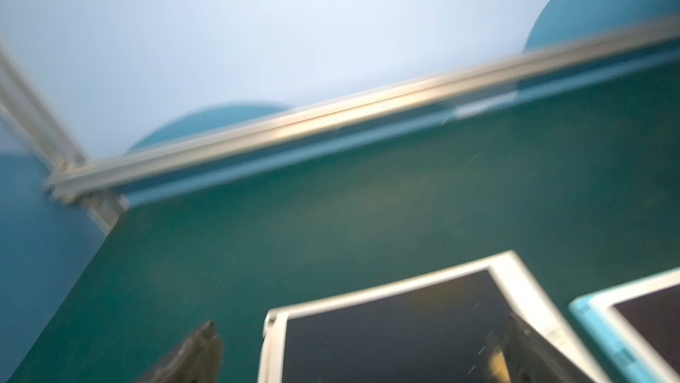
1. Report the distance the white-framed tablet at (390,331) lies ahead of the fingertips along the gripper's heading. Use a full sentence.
The approach depth from the fingertips to the white-framed tablet at (390,331) is about 94 mm.
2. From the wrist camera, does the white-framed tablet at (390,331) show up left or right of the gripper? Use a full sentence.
Relative to my fingers, the white-framed tablet at (390,331) is on my right.
